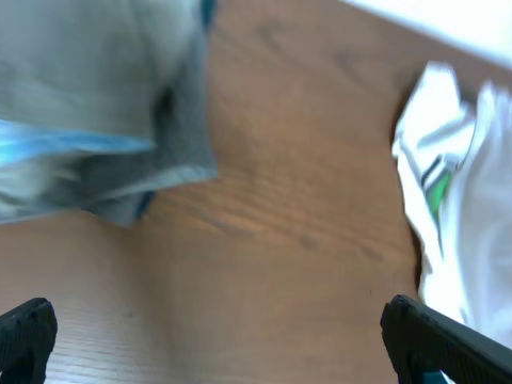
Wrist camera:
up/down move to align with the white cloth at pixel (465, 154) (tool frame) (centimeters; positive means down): 6.6
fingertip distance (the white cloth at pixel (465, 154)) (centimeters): 43.3
